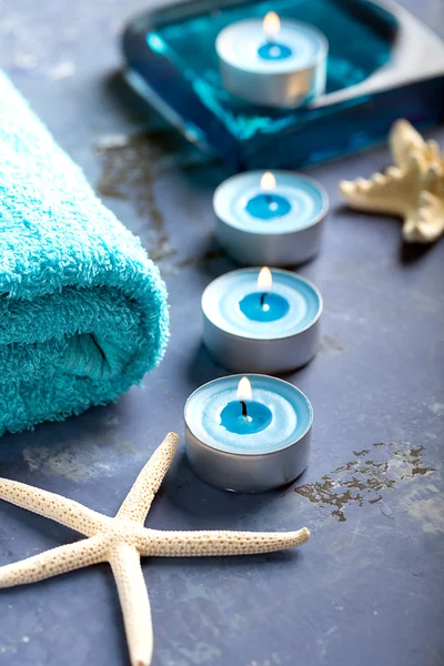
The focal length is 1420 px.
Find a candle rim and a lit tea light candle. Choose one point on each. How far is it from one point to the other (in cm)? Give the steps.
Candle rim: pixel (244, 452), depth ≈ 40.8 cm
Lit tea light candle: pixel (248, 432), depth ≈ 41.7 cm
Offset in the image plane ≈ 0.5 cm
Depth offset = 41.7 - 40.8 = 0.9 cm
Total distance = √(offset in the image plane² + depth offset²) = √(0.5² + 0.9²) = 1.0 cm
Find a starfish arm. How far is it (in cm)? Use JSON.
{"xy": [218, 543], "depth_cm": 39.2}
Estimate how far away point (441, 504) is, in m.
0.41
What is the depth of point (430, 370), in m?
0.46
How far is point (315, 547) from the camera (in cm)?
40.3
